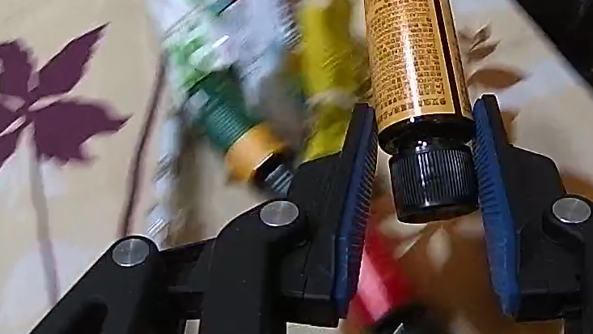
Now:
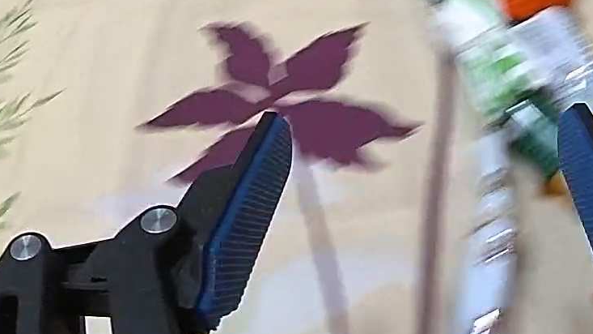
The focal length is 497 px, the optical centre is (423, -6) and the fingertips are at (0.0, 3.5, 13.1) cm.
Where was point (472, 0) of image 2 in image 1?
out of view
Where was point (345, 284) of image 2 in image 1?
[58, 271]
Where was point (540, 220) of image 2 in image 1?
[223, 205]
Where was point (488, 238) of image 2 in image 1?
[154, 225]
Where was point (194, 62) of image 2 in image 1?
out of view
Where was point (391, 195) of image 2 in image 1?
[101, 186]
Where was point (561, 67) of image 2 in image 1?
[246, 44]
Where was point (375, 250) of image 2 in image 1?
[82, 239]
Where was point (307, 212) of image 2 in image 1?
[37, 208]
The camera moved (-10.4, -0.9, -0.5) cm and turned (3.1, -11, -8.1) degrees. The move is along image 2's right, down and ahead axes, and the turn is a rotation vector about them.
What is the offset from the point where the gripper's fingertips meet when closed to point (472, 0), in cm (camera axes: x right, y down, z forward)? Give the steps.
Same point in image 1: out of view, so can't triangulate
Estimated depth ≈ 26.6 cm
Right of the camera = (x - centre x) × depth / focal length = (472 - 423) × 26.6 / 497 = 2.6 cm
Down from the camera = (y - centre y) × depth / focal length = (0 - (-6)) × 26.6 / 497 = 0.3 cm
From the fingertips = (right, down, depth) - fingertips = (2.6, 0.3, 26.6) - (0.0, 3.5, 13.1) = (2.6, -3.2, 13.5) cm
Between the fingers? no
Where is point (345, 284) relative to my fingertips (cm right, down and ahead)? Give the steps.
Same point in image 1: (58, 271)
Lens distortion: too large to triangulate
Estimated depth ≈ 16.2 cm
Right of the camera ≈ -3.0 cm
Down from the camera ≈ 10.9 cm
From the fingertips = (right, down, depth) - fingertips = (-3.0, 10.9, 16.2) - (0.0, 3.5, 13.1) = (-3.0, 7.4, 3.1) cm
Between the fingers? no
